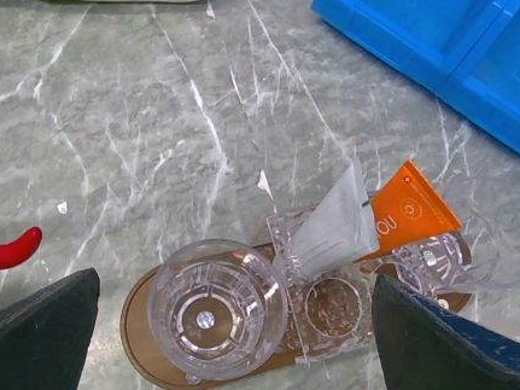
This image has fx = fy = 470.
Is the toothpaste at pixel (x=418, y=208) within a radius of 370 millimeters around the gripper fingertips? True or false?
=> True
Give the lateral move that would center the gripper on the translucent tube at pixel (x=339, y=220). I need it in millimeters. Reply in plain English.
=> My estimate is 51 millimeters right.
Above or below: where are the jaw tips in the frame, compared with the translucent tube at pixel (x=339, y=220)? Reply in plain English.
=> In the frame, the jaw tips are below the translucent tube at pixel (x=339, y=220).
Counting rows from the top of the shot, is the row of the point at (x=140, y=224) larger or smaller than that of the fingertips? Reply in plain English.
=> The row number is smaller for the point at (x=140, y=224).
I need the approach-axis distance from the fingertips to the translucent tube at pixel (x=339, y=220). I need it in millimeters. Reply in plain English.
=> Roughly 86 millimeters.
